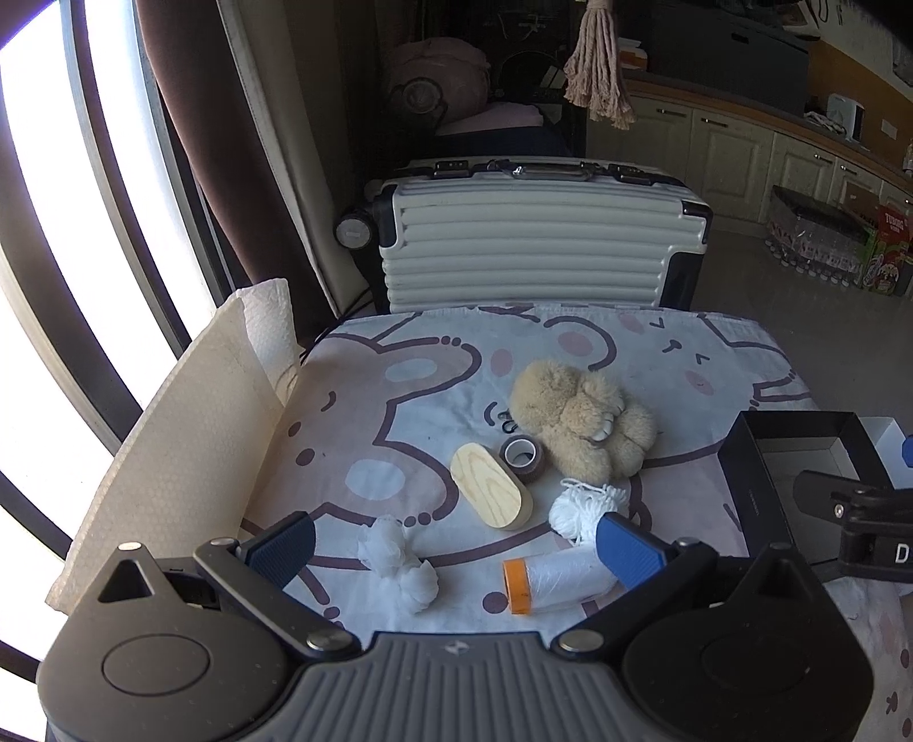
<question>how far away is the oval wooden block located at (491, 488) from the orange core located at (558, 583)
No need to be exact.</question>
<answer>About 10 centimeters apart.</answer>
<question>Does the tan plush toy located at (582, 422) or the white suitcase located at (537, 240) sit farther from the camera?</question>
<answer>Looks like the white suitcase.</answer>
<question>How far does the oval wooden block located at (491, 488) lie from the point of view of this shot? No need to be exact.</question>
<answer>Roughly 37 centimeters.</answer>
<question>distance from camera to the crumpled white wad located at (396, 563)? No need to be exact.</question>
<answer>32 centimeters or so.</answer>
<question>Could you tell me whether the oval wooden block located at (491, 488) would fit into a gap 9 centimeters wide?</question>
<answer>yes</answer>
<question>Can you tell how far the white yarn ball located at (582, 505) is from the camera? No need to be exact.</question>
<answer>The camera is 34 centimeters from the white yarn ball located at (582, 505).</answer>
